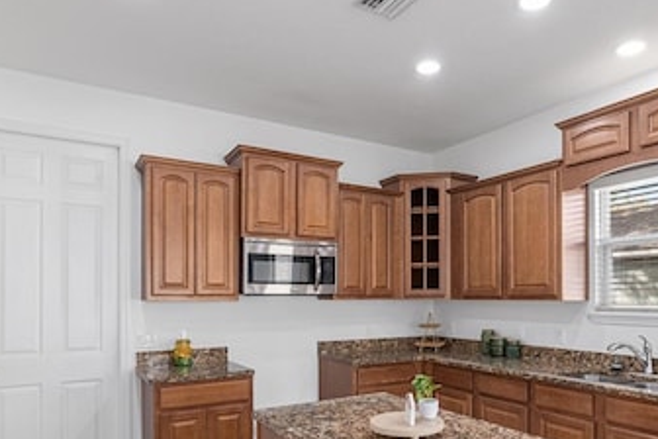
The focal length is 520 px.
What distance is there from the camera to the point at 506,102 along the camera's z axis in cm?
413

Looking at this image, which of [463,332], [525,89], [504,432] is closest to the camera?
[504,432]

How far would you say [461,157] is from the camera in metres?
5.18

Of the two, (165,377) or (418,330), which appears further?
(418,330)

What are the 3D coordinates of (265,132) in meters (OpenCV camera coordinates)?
(-0.51, -0.70, 4.69)

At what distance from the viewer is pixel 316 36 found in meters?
3.23

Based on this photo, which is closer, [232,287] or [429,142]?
[232,287]

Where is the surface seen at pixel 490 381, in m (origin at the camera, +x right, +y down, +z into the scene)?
(1.20, 1.20, 3.63)

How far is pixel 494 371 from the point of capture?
3.55 metres

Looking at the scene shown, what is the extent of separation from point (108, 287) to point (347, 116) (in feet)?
7.50

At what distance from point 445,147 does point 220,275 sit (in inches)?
106

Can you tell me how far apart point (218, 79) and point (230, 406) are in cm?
225

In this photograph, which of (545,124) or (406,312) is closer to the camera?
(545,124)

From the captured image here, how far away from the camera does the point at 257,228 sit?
4088 millimetres

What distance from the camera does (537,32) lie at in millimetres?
3064

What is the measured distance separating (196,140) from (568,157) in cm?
282

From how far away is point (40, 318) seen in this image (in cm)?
374

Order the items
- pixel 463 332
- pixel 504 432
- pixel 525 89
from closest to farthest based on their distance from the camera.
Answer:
pixel 504 432
pixel 525 89
pixel 463 332

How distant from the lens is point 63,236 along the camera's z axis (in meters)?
3.88

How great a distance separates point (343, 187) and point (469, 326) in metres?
1.77

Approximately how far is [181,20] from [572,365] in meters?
3.42

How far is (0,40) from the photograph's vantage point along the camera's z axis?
346cm

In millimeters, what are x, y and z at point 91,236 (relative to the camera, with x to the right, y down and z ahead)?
(-1677, 154, 3963)
